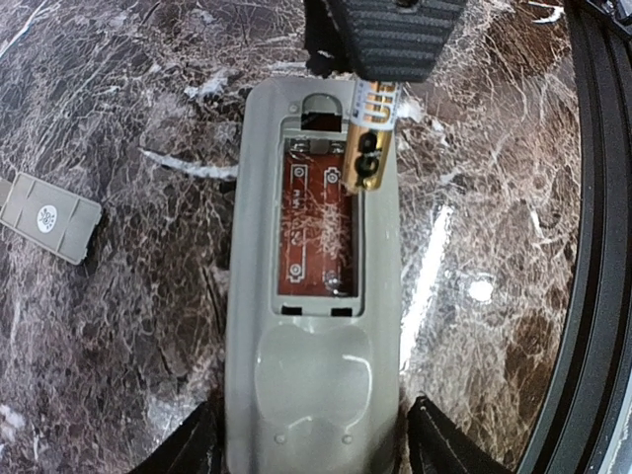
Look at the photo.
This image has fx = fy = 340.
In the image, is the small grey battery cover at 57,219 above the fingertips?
yes
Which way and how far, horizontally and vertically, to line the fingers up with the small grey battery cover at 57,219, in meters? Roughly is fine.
left by 0.10, up by 0.05
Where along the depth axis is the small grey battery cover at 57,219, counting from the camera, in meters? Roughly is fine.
0.10
